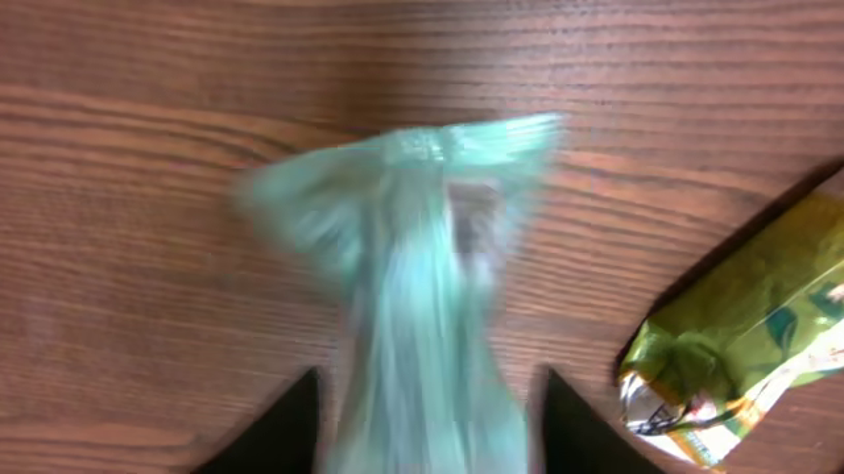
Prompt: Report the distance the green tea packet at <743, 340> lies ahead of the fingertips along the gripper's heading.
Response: Approximately 5.8 cm.

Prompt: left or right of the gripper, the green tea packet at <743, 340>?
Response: Right.

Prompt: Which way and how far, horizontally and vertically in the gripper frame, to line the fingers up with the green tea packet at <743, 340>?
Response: Right by 12.3 cm, down by 3.4 cm.

